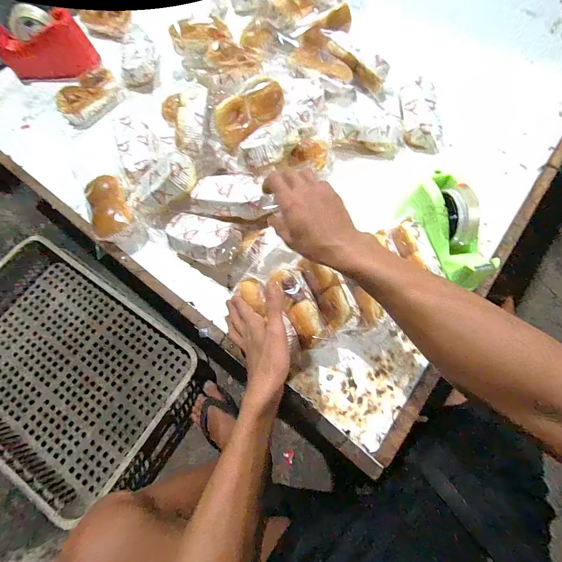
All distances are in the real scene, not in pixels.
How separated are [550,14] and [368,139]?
1.993ft

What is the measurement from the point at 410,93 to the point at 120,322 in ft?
2.835

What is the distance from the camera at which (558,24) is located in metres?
0.667

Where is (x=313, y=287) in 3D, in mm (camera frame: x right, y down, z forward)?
(51, 10, 431)

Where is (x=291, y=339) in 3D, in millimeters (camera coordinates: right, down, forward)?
(15, 85, 401)

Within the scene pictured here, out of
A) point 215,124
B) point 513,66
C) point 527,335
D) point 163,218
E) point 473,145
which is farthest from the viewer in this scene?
point 513,66

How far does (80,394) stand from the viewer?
69.5 cm

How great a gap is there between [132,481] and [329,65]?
3.301 ft

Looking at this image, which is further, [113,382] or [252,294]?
[113,382]

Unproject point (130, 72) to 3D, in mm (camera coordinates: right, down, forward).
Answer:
(-327, -455, 603)

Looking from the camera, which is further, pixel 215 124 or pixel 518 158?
pixel 518 158

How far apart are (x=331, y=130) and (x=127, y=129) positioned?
0.404 meters

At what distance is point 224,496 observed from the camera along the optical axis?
0.832 ft

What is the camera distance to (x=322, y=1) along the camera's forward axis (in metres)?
0.649

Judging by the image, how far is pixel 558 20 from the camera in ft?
2.189

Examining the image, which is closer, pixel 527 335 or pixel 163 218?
pixel 527 335

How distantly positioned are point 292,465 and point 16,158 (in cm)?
89.4

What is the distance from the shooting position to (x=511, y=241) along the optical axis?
19.02 inches

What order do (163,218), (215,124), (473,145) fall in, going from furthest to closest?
(473,145) → (163,218) → (215,124)

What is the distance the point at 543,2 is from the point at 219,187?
922 millimetres

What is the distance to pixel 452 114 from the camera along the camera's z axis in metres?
0.581

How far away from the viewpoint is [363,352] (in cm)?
44.3

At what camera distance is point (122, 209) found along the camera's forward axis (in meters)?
0.491
